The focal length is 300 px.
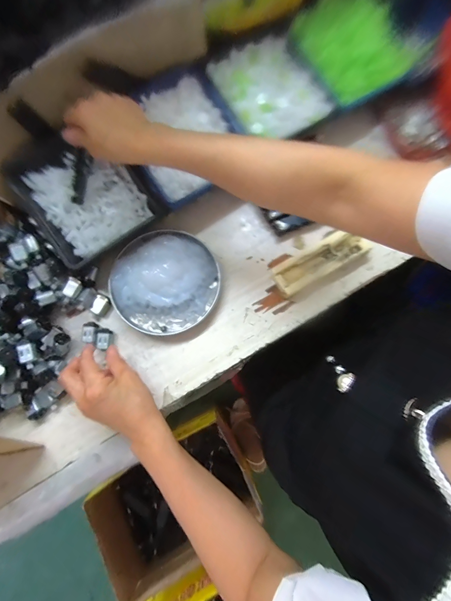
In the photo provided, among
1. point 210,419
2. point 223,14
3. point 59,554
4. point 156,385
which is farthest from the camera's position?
point 59,554

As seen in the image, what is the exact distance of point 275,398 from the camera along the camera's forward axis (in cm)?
48.2

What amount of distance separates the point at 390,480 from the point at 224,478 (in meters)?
0.47

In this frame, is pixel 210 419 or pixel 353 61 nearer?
pixel 353 61

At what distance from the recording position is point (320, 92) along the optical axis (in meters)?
0.44

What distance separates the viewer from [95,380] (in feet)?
1.01

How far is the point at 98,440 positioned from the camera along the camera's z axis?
1.190 feet

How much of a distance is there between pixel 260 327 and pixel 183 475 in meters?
0.20

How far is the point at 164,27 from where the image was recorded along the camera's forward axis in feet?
1.20

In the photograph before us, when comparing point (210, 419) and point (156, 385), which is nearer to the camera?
point (156, 385)

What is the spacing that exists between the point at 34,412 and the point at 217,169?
1.161ft

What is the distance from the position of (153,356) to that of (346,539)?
0.33 metres

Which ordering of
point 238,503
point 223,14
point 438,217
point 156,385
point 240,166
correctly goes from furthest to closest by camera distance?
point 223,14
point 156,385
point 238,503
point 240,166
point 438,217

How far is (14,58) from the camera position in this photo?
308 millimetres

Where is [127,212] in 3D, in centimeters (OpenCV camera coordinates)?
(-13.4, -12.0, 40.5)

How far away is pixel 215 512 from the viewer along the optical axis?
0.30 metres

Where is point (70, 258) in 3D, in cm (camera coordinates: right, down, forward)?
(-19.1, -5.2, 36.5)

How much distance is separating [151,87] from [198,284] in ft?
0.92

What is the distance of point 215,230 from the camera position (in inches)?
17.37

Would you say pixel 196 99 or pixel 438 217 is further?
pixel 196 99

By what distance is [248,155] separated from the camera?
0.925ft

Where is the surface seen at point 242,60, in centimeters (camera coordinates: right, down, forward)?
(2.5, -35.1, 43.1)

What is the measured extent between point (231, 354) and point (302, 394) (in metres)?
0.16
